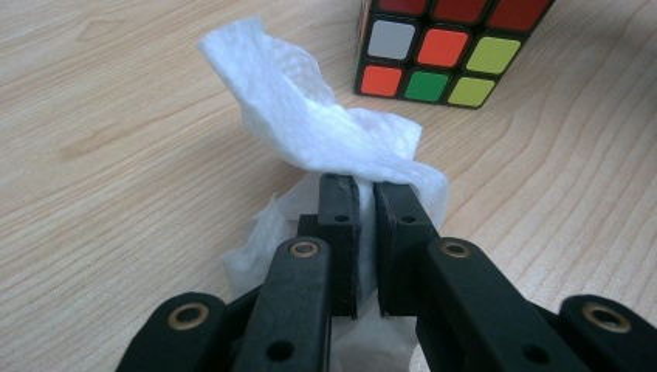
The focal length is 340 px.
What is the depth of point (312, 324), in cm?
5.0
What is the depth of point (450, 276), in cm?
6.0
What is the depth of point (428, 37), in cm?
11.7
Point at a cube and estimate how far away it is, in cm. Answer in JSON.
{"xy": [450, 47], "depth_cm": 11.9}
